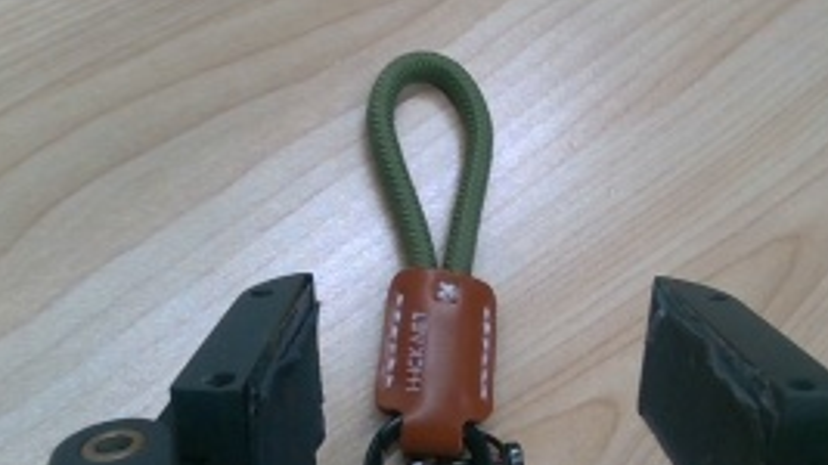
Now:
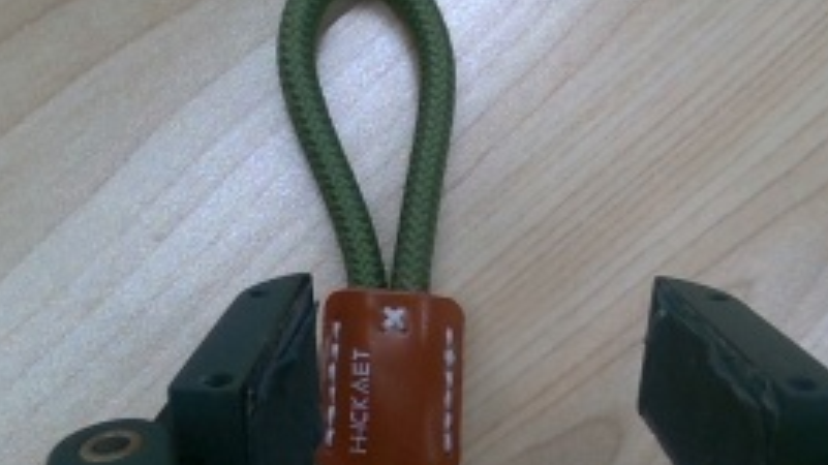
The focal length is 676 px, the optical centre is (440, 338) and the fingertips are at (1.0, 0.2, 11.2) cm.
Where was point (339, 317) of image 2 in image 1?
[403, 290]
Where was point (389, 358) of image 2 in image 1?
[442, 320]
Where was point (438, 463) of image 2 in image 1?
[476, 408]
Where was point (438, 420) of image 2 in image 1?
[477, 374]
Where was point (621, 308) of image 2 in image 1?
[617, 317]
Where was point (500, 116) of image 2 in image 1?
[523, 174]
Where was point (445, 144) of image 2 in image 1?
[485, 182]
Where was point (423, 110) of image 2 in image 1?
[468, 160]
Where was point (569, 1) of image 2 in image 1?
[570, 107]
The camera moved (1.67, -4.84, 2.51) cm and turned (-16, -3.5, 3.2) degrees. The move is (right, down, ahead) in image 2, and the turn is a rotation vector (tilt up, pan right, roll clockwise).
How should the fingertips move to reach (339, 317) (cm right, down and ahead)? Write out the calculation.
In image 1: (403, 290)
Lens distortion: small
Without the rotation = (403, 290) rotated by (16, 3.5, -3.2) degrees = (435, 93)
Shift in y = 93 - 317 = -224 px
Pixels from centre = 93 - 338 = -245 px
Depth = (focal length * move down - pixels from centre * move ahead) / shift = (676 * (-4.84) - (-245) * 2.51) / (-224) = (-3271.84 - (-614.95)) / (-224) = -2656.89 / (-224) = 11.9 cm
Right of the camera = (x - centre x) * depth / focal length = (339 - 440) * 11.9 / 676 = -1.8 cm
Down from the camera = (y - centre y) * depth / focal length = (317 - 338) * 11.9 / 676 = -0.4 cm
From the fingertips = (right, down, depth) - fingertips = (-1.8, -0.4, 11.9) - (1.0, 0.2, 11.2) = (-2.8, -0.6, 0.7) cm
If I closed now, would that point be between the fingertips? maybe
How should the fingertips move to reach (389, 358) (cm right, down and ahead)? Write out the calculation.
In image 1: (442, 320)
Lens distortion: small
Without the rotation = (442, 320) rotated by (16, 3.5, -3.2) degrees = (478, 123)
Shift in y = 123 - 358 = -235 px
Pixels from centre = 123 - 338 = -215 px
Depth = (focal length * move down - pixels from centre * move ahead) / shift = (676 * (-4.84) - (-215) * 2.51) / (-235) = (-3271.84 - (-539.65)) / (-235) = -2732.19 / (-235) = 11.6 cm
Right of the camera = (x - centre x) * depth / focal length = (389 - 440) * 11.6 / 676 = -0.9 cm
Down from the camera = (y - centre y) * depth / focal length = (358 - 338) * 11.6 / 676 = 0.3 cm
From the fingertips = (right, down, depth) - fingertips = (-0.9, 0.3, 11.6) - (1.0, 0.2, 11.2) = (-1.9, 0.1, 0.4) cm
If I closed now, would that point be between the fingertips? yes
